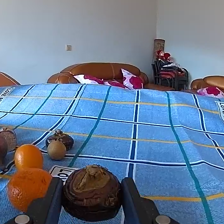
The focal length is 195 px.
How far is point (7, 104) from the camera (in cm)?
49.5
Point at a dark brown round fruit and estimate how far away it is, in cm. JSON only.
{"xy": [93, 193], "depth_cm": 10.3}
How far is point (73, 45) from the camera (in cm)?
281.7
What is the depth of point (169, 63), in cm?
363.6
